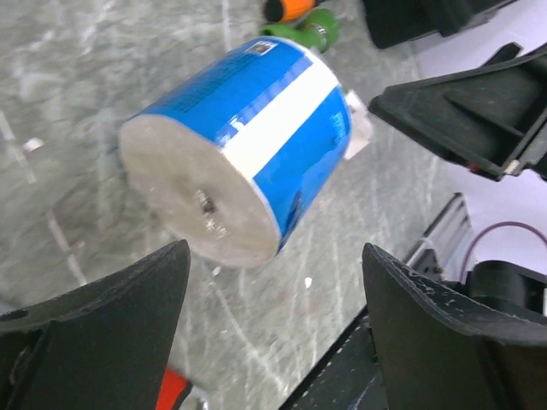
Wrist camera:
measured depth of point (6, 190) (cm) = 19.7
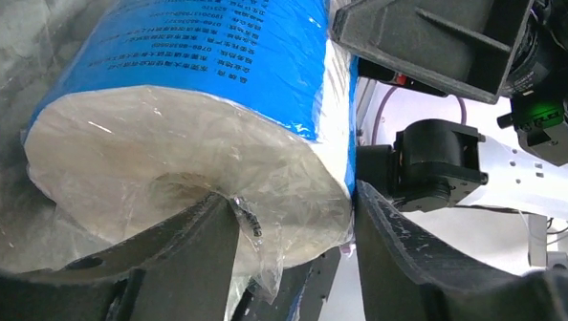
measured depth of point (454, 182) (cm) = 38.4
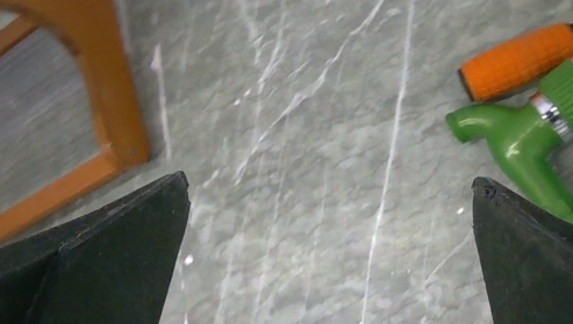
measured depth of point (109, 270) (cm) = 11.0
